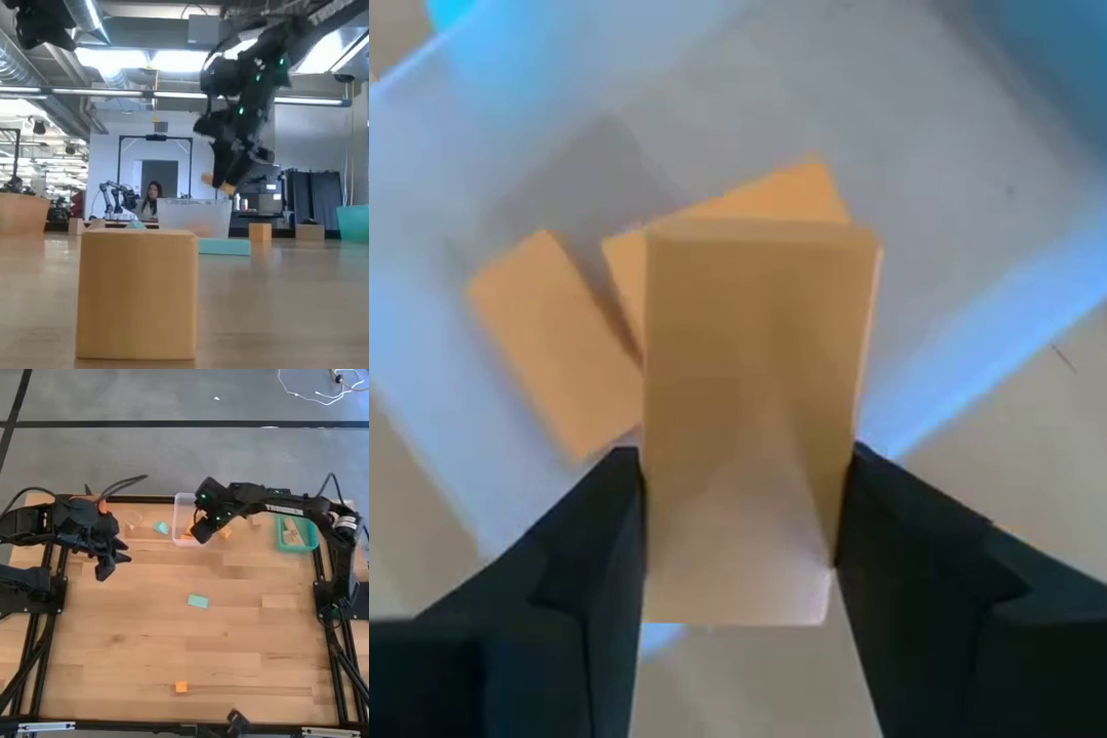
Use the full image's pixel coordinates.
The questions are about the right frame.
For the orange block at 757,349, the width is 0.028 m.
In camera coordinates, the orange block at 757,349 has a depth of 0.086 m.
